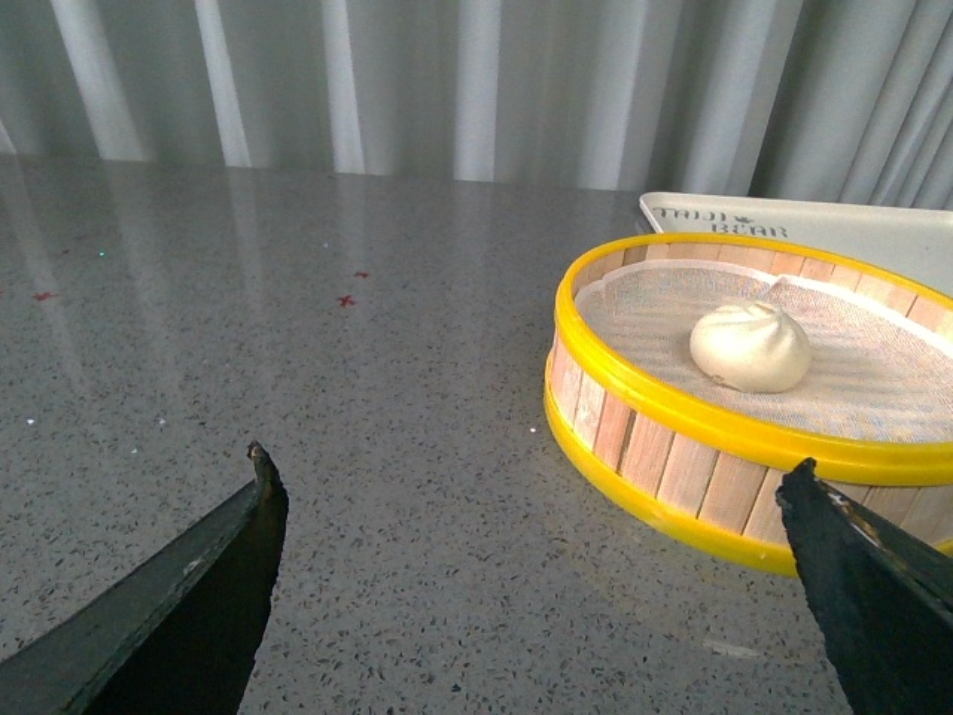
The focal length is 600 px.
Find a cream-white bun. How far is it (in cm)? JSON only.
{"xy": [749, 346], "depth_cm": 28.8}
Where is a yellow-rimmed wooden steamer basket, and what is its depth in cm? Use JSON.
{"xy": [690, 465], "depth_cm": 23.2}
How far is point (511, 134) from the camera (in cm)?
69.1
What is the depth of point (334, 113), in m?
0.68
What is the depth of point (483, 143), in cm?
69.4
